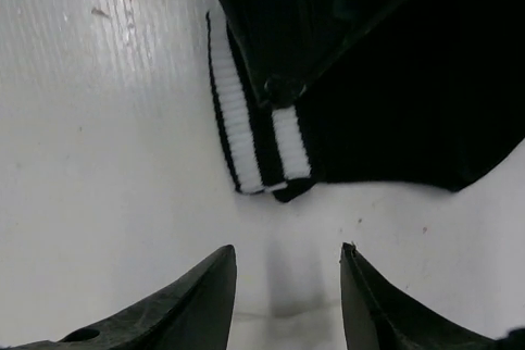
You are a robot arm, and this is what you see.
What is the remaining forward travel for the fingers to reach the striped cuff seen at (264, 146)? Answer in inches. roughly 1.6 inches
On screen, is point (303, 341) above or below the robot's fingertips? below
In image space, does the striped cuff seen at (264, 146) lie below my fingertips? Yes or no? no
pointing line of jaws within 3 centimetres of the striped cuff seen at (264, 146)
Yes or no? yes
